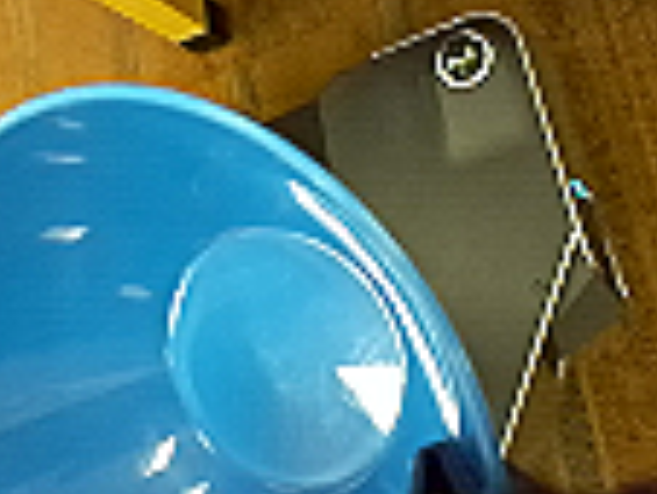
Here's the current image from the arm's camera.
Prompt: Who's closer to the camera, the blue bowl at pixel x=183, y=316 or the spot at pixel x=590, y=206? Answer in JSON.
Response: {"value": "blue bowl at pixel x=183, y=316"}

Prompt: Camera distance of the spot at pixel x=188, y=90, in inches? Answer in JSON.
Response: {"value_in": 41.9}

Prompt: So how far away from us is the spot at pixel x=311, y=305 in this picture, in inches? Answer in JSON.
Response: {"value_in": 7.2}

Prompt: Work out how far the blue bowl at pixel x=183, y=316 is from the spot at pixel x=311, y=305. I need it in inches. Answer in JSON.
Response: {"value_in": 2.0}

Prompt: distance from the spot at pixel x=37, y=276 to the spot at pixel x=613, y=78, in inches? Answer in JSON.
Response: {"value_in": 28.2}

Prompt: nearer the camera? the spot at pixel x=95, y=351 or the spot at pixel x=613, y=78
Answer in JSON.
Response: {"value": "spot at pixel x=95, y=351"}

Prompt: Could you estimate how far the spot at pixel x=287, y=409 is from the camera, in inches? Answer in JSON.
Response: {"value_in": 7.4}

Prompt: Quick check: how far is the spot at pixel x=95, y=351 from the spot at pixel x=287, y=409, in inches? Answer in JSON.
Response: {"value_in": 2.8}

